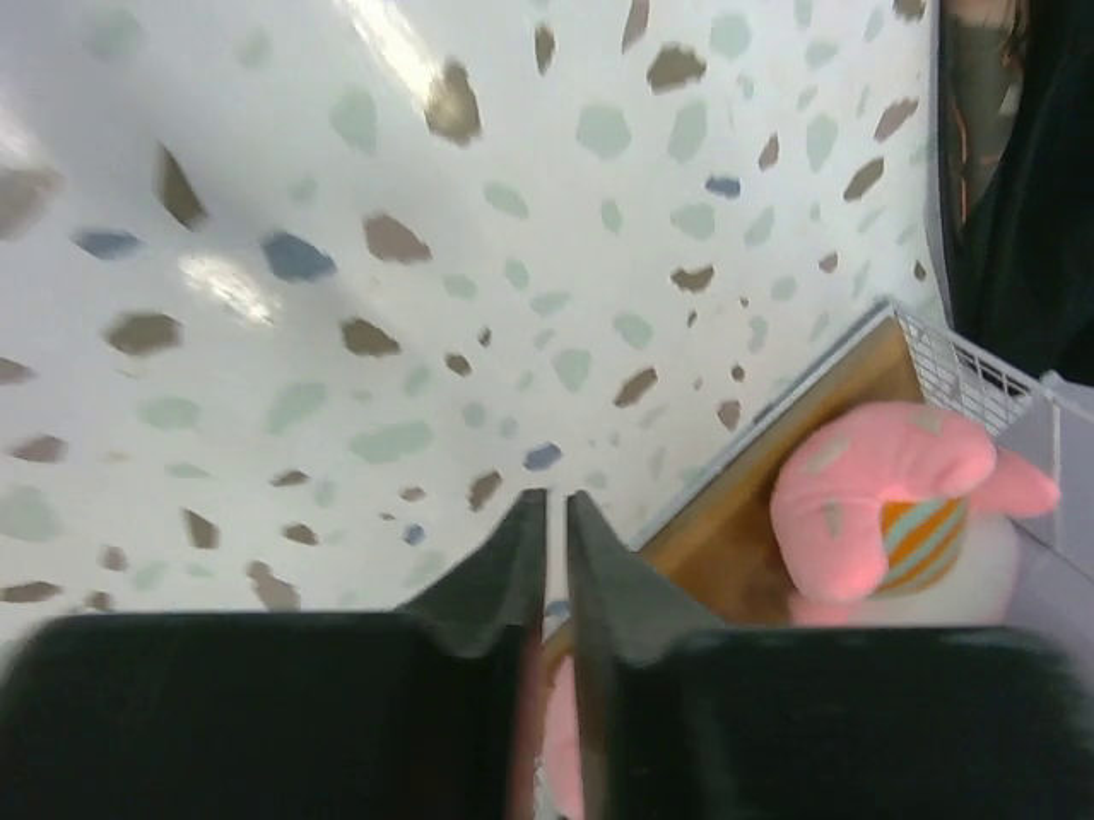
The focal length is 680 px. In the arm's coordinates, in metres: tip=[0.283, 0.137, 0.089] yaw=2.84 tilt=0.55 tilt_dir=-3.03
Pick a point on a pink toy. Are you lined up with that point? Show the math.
Pink toy: at (872, 515)
Spot straight below the gripper: (423, 333)
Error right in the picture ≈ 0.154 m
Error up in the picture ≈ -0.094 m
Picture right, in the arm's axes = (cos(yaw), sin(yaw)) = (cos(2.84), sin(2.84)) = (-0.955, 0.297)
Picture up, in the arm's axes = (-sin(yaw), cos(yaw)) = (-0.297, -0.955)
Move = error right × picture right + error up × picture up = 0.154 × (-0.955, 0.297) + (-0.094) × (-0.297, -0.955) = (-0.119, 0.136) m
New position = tip + move = (0.283, 0.137) + (-0.119, 0.136) = (0.164, 0.273) m
Distance to move = √((-0.119)² + 0.136²) = 0.181 m
Lined up (within 0.02 m)? 0.181 ≥ 0.02, so no
